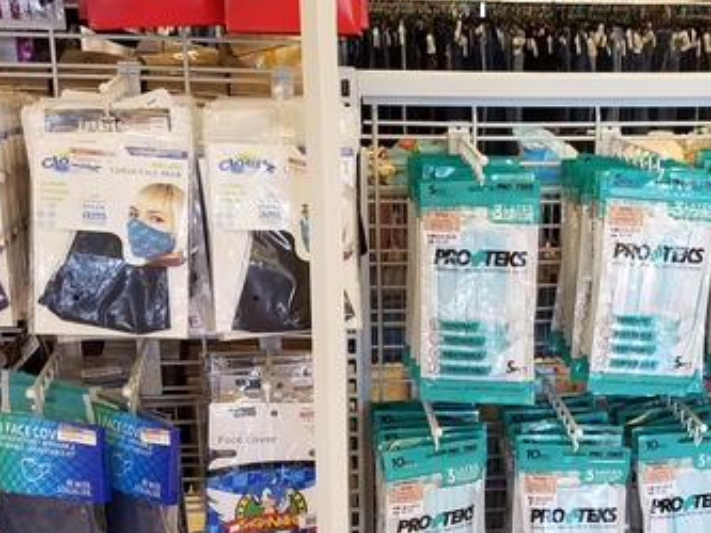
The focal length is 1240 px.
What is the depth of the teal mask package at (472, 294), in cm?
171.3
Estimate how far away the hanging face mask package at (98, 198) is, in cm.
155.5
